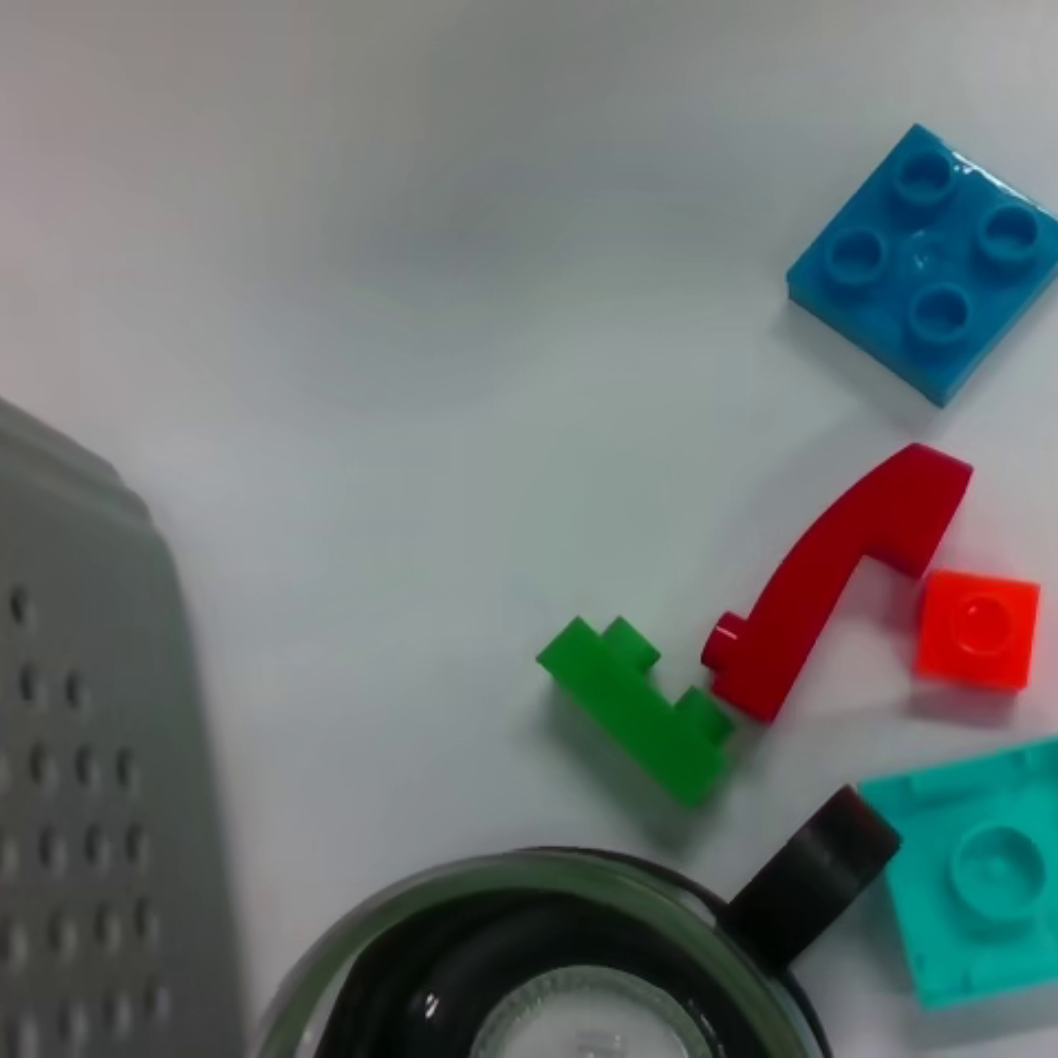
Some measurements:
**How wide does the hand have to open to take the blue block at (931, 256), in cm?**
~3 cm

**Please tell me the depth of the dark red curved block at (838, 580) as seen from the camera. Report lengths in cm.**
~20 cm

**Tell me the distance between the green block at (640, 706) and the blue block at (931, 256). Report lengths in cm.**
~8 cm

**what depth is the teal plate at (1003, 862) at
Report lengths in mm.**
~188 mm

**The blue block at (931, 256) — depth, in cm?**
~21 cm

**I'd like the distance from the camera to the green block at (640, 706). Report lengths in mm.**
~198 mm

